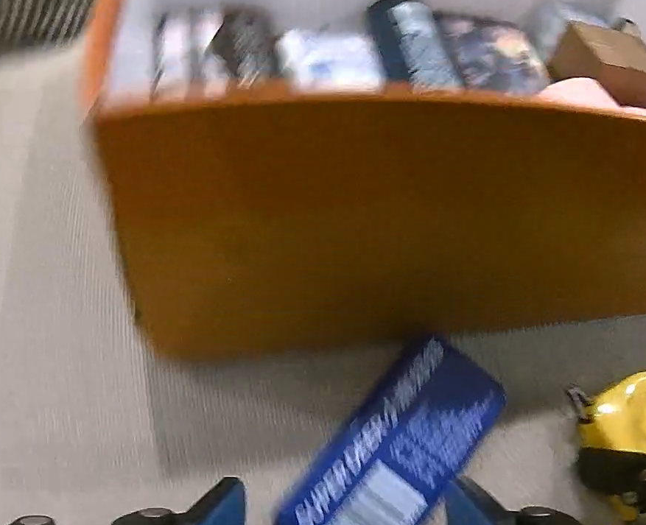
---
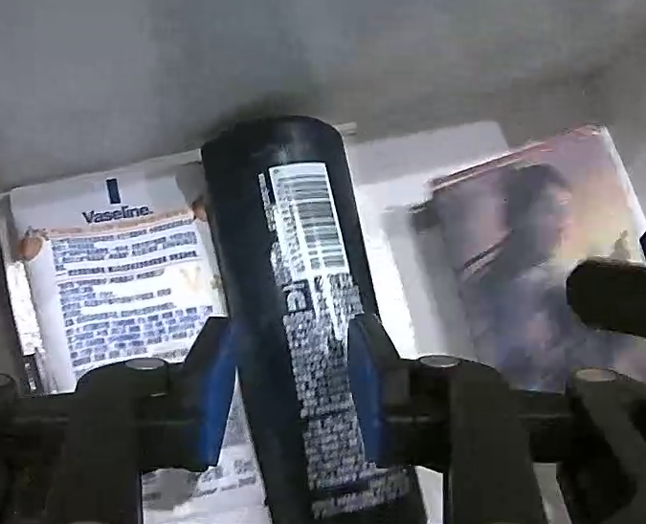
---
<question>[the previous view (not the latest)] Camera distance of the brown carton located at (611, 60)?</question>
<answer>238 mm</answer>
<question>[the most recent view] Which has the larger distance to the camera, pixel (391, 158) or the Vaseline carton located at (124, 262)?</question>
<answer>pixel (391, 158)</answer>
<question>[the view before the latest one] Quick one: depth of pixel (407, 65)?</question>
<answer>244 mm</answer>
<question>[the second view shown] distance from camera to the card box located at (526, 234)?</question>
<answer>201 mm</answer>
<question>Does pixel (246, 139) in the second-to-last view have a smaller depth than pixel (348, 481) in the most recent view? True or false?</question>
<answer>true</answer>
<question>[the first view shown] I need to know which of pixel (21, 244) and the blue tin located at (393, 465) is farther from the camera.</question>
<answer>pixel (21, 244)</answer>
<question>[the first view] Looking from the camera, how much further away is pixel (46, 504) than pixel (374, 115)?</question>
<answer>48 mm</answer>
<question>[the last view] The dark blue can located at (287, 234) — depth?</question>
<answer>171 mm</answer>
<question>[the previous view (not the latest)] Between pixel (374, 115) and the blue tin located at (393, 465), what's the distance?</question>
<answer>112 mm</answer>
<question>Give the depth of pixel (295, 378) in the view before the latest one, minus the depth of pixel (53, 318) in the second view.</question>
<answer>40 mm</answer>
